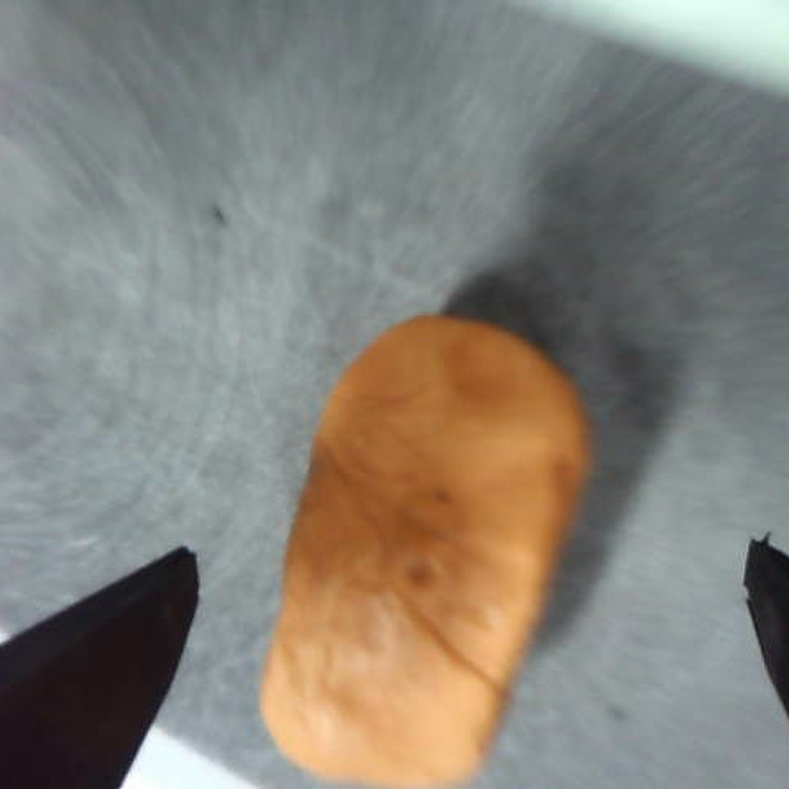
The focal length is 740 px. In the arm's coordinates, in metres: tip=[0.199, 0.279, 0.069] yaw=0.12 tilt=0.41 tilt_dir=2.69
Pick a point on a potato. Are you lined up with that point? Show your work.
Potato: at (428, 539)
Where the gripper would land: (476, 570)
Offset right in the picture ≈ -0.008 m
Offset up in the picture ≈ 0.005 m
Picture right, in the arm's axes = (cos(yaw), sin(yaw)) = (cos(0.12), sin(0.12)) = (0.993, 0.120)
Picture up, in the arm's axes = (-sin(yaw), cos(yaw)) = (-0.120, 0.993)
Move = offset right × picture right + offset up × picture up = -0.008 × (0.993, 0.120) + 0.005 × (-0.120, 0.993) = (-0.009, 0.004) m
New position = tip + move = (0.199, 0.279) + (-0.009, 0.004) = (0.190, 0.283) m
Distance to move = √((-0.009)² + 0.004²) = 0.010 m
Lined up (within 0.02 m)? 0.010 < 0.02, so yes
